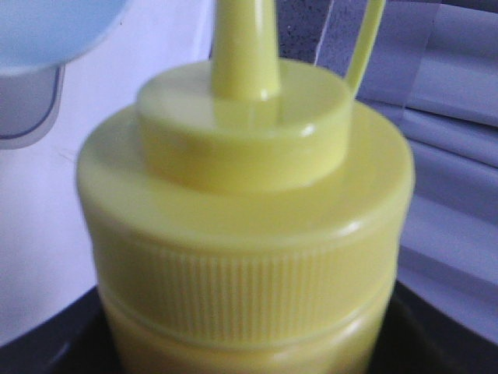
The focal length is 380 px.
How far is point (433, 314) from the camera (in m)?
0.073
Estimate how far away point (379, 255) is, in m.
0.063
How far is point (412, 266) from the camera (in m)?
0.904
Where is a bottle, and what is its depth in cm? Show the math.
Location: (246, 192)
Opposite edges: (78, 186), (412, 186)
Size in the image = 412 − 78 = 334 px
Real size ≈ 5.6 cm
Depth = focal length × real size / size in the image = 380 × 5.6 / 334 = 6.4 cm
